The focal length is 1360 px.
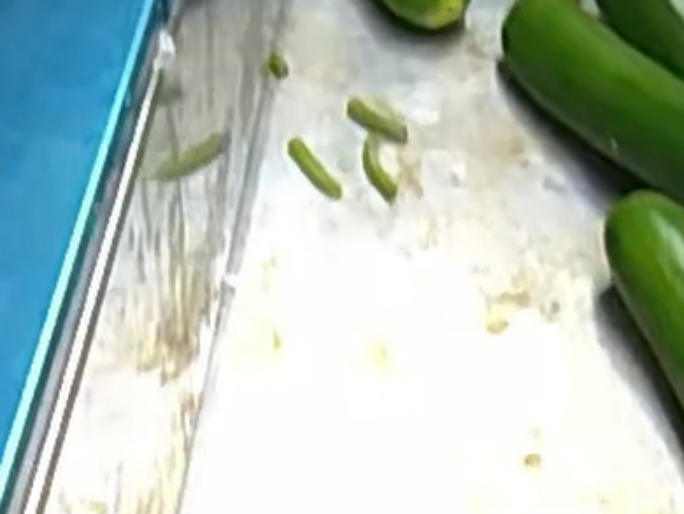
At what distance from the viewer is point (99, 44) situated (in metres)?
0.253

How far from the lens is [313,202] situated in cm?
45.5

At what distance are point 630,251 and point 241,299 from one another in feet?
0.396

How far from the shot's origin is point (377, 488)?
0.391 m

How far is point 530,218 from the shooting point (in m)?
0.450

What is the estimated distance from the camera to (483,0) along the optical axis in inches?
20.36

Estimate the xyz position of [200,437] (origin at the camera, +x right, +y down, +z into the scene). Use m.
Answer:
(-0.041, 0.052, 0.396)

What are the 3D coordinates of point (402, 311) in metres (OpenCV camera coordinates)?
(0.019, 0.017, 0.430)

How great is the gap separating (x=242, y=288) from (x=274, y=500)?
76 mm

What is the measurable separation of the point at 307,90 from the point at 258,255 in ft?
0.251

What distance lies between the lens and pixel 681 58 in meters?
0.448

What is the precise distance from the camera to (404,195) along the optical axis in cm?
45.6

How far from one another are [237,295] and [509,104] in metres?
0.125

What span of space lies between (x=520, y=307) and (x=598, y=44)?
92 millimetres

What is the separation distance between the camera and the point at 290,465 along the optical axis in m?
0.394

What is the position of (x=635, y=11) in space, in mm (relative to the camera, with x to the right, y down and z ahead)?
(99, -83, 459)

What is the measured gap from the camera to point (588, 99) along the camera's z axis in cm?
44.8

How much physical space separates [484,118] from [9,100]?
260 mm
